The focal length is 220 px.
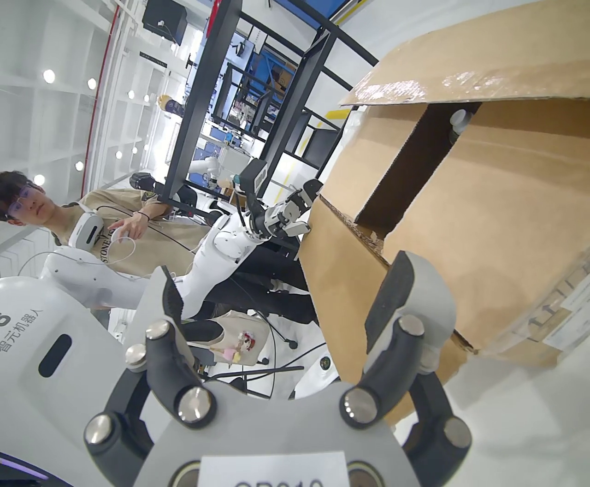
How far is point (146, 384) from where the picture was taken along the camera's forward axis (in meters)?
0.07

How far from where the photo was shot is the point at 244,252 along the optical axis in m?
0.55

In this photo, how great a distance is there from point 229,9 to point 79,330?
37.43 inches

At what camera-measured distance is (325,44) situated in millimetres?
721

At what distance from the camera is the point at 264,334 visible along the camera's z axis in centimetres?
129.3

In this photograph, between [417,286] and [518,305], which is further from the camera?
[518,305]

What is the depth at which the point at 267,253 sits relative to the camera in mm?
1084

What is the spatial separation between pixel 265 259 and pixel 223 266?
19.66 inches

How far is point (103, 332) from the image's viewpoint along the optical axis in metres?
0.36

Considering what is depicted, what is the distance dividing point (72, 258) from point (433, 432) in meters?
0.64

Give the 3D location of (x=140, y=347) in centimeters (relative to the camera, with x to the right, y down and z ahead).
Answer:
(-5.2, 3.6, 7.4)

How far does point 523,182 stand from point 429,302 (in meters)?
0.12

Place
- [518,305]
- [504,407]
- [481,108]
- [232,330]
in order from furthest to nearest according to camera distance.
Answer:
[232,330] > [504,407] > [481,108] > [518,305]

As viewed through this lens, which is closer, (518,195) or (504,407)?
(518,195)

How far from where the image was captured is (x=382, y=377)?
0.06m

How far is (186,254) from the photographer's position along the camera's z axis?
89.5 centimetres

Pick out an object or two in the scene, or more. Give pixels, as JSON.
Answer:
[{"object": "white cap", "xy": [458, 120]}]

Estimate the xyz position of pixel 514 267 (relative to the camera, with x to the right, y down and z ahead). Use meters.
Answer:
(0.126, 0.014, 0.121)
